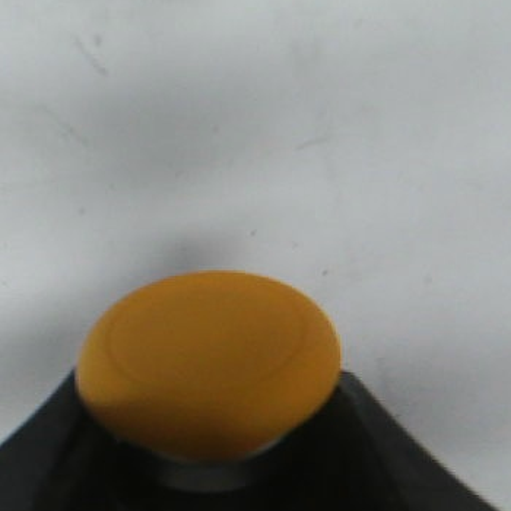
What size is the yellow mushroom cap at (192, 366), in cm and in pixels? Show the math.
True size ≈ 3.9 cm
Endpoints: (76, 366), (340, 366)
Apparent size = 340 − 76 = 264 px
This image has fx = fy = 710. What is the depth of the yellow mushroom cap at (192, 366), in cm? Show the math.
Depth = focal length × true size ÷ apparent size = 710 × 3.9 ÷ 264 = 10.5 cm
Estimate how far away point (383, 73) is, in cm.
18.6
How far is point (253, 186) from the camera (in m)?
0.19
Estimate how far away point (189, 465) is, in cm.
10.0
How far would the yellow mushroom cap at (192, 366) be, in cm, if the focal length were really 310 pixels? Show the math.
Depth = focal length × true size ÷ apparent size = 310 × 3.9 ÷ 264 = 4.6 cm
